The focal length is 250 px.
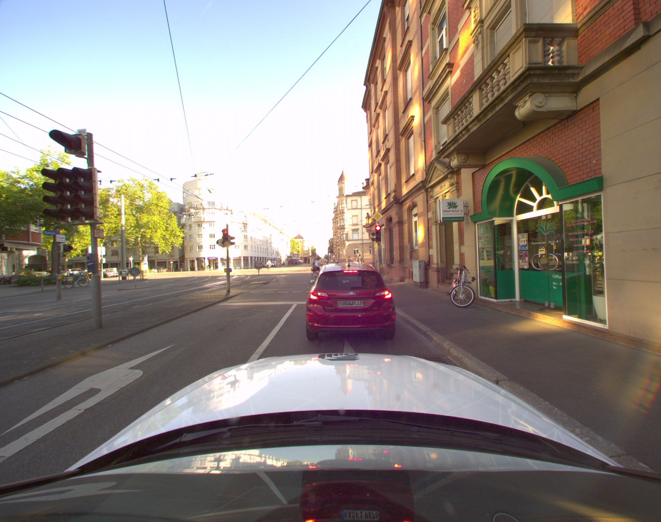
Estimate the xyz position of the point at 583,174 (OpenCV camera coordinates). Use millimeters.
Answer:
(4367, -1466, 4344)

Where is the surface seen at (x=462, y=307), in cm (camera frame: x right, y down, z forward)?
(357, 131, 693)

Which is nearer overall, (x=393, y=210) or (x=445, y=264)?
(x=445, y=264)

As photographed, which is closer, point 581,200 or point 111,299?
point 581,200

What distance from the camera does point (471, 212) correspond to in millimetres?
7570

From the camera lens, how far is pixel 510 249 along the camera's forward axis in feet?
22.8

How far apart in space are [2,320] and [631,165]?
47.2ft

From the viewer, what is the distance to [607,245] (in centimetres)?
395

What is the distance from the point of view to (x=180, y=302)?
9241 mm

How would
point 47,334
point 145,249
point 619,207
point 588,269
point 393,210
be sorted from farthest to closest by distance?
point 145,249, point 393,210, point 47,334, point 588,269, point 619,207

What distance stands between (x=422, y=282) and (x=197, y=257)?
6441 centimetres

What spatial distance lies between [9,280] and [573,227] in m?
40.2

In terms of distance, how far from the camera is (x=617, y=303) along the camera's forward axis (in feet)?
12.6

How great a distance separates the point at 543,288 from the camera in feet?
19.3

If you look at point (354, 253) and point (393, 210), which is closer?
point (393, 210)

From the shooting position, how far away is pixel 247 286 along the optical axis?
15011mm

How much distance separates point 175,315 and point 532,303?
941cm

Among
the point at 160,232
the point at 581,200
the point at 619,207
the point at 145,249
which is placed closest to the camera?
the point at 619,207

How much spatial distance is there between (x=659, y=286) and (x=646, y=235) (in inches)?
27.8

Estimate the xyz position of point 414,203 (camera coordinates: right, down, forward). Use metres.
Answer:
(4.10, -2.86, 12.75)

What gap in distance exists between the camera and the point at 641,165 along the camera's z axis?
3.48 meters

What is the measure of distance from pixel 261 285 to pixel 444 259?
11040 millimetres

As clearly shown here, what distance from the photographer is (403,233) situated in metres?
14.7
